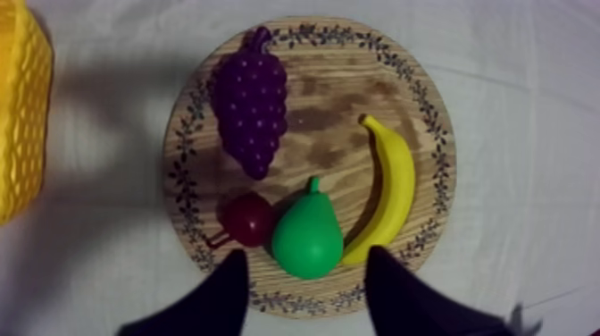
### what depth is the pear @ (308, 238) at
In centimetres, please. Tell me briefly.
From the viewpoint of this photo, the pear @ (308, 238) is 31.0cm away.

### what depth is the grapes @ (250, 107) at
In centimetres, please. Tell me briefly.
From the viewpoint of this photo, the grapes @ (250, 107) is 29.6cm away.

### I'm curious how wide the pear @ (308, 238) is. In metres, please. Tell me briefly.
The width across the pear @ (308, 238) works out to 0.067m.

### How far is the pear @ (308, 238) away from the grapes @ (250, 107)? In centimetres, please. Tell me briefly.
A string stretched from the pear @ (308, 238) to the grapes @ (250, 107) would measure 12.7cm.

